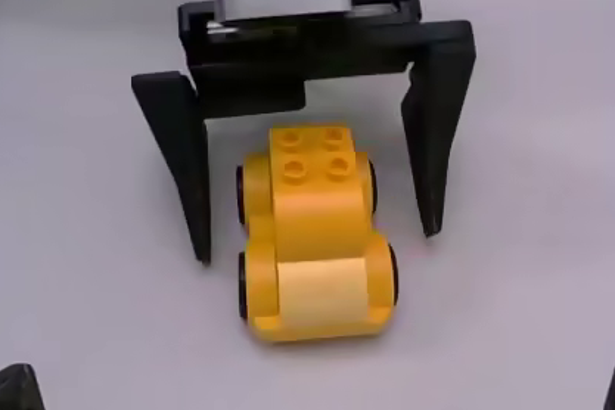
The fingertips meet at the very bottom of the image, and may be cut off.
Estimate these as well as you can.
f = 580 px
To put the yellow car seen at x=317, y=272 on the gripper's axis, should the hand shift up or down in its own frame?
Shift down.
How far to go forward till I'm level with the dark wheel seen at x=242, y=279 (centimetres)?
Estimated 10.9cm.
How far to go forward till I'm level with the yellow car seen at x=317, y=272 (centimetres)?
Estimated 10.1cm.
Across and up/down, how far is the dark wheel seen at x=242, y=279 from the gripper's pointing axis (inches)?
Shift 1.2in left and 2.1in down.
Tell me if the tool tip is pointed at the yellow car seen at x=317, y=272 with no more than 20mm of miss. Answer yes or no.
No
